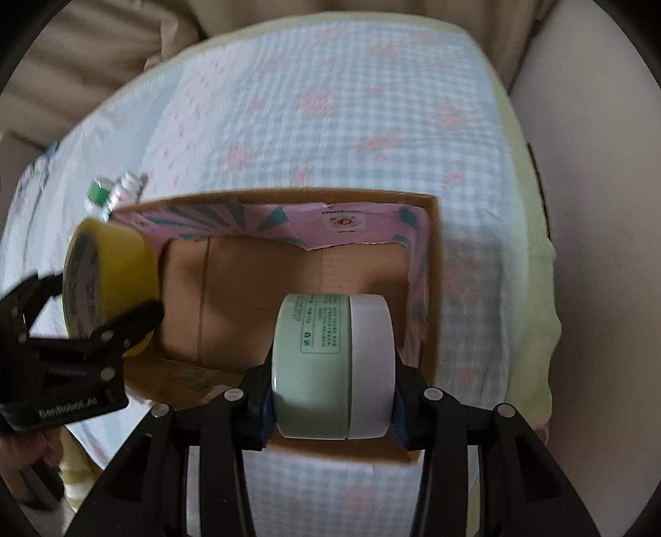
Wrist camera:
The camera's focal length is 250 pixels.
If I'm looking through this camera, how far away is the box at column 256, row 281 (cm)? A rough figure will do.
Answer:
25 cm
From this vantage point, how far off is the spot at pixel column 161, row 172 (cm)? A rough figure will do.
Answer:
30 cm
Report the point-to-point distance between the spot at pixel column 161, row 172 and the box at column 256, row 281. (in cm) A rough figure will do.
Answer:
26 cm
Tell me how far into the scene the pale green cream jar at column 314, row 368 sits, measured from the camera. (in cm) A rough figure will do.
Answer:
9 cm
